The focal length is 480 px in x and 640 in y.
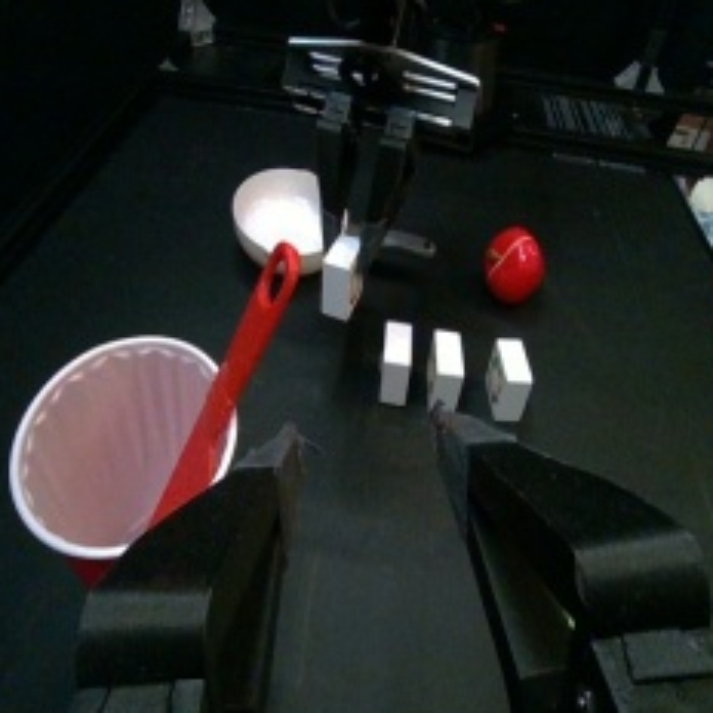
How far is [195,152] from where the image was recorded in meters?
0.618

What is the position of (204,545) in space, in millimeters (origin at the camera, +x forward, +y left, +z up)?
(76, 24, -22)

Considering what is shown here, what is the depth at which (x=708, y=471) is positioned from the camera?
1.248ft

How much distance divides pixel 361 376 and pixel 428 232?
0.196 metres

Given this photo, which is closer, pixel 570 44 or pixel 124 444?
pixel 124 444

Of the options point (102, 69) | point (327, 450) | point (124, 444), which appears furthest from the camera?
point (102, 69)

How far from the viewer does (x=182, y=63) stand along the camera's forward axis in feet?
2.489

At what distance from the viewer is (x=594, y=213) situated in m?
0.597

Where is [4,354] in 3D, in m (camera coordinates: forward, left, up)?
(0.409, 0.299, 0.001)

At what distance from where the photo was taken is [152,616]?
64mm

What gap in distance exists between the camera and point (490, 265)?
47.3 centimetres

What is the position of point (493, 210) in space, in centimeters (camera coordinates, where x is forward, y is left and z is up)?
(58.4, -16.6, 13.3)

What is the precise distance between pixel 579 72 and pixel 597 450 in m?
0.657

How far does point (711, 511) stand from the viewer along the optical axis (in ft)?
1.181

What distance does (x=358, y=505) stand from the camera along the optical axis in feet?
1.137

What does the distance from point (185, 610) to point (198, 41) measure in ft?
2.921

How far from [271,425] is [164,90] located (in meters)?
0.517

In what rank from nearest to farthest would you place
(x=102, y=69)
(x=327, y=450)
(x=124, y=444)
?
(x=124, y=444)
(x=327, y=450)
(x=102, y=69)

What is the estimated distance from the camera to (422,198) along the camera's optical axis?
59.0cm

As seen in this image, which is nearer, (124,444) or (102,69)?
(124,444)

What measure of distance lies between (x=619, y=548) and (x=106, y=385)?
0.244 metres

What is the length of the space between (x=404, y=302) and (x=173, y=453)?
0.868ft

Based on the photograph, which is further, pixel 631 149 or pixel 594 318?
pixel 631 149
